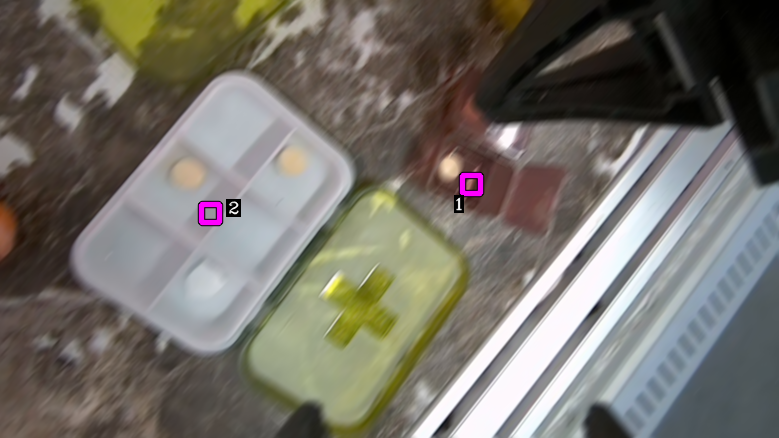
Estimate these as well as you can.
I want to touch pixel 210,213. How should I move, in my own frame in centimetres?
left by 9.2 cm, up by 0.1 cm and forward by 8.2 cm
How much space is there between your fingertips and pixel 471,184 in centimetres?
11.8 cm
